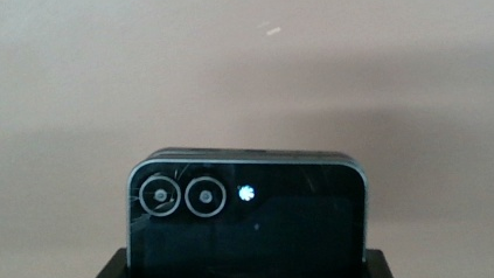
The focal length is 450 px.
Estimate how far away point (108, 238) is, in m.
0.348
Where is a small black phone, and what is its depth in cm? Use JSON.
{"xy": [248, 241], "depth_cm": 13.8}
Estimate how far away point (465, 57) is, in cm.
33.8
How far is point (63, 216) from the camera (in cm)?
34.2
